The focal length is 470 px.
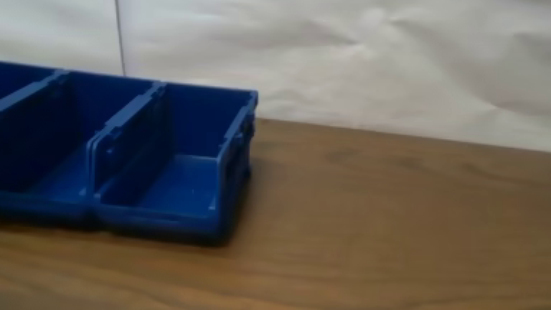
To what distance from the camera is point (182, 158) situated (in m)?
0.513

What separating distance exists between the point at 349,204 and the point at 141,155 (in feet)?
0.654

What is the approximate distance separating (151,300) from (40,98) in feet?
0.770

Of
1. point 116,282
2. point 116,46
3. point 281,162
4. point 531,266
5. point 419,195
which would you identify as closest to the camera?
point 116,282

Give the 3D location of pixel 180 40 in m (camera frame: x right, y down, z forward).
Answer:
(-0.114, -0.139, 0.603)

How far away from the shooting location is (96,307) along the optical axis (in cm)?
32.7

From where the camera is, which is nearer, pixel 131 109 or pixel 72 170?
pixel 131 109

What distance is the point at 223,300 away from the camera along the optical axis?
33.6 centimetres

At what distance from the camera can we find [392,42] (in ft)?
1.847

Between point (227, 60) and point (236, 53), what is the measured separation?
15 millimetres

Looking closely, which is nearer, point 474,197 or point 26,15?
point 474,197

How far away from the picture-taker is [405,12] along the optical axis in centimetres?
54.6

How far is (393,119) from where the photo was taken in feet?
1.993

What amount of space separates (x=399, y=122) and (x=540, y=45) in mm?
190

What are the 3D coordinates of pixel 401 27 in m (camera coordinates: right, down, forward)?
(0.149, -0.150, 0.554)

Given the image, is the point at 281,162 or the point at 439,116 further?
the point at 439,116

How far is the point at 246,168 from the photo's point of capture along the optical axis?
45.2 centimetres

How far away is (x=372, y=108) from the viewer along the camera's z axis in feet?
1.984

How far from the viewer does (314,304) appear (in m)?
0.334

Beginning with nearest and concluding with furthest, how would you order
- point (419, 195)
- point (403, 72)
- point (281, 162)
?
point (419, 195)
point (281, 162)
point (403, 72)

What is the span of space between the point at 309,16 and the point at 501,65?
0.240 metres

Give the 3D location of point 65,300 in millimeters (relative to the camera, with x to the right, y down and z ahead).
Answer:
(-143, 100, 331)

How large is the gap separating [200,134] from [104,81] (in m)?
0.107
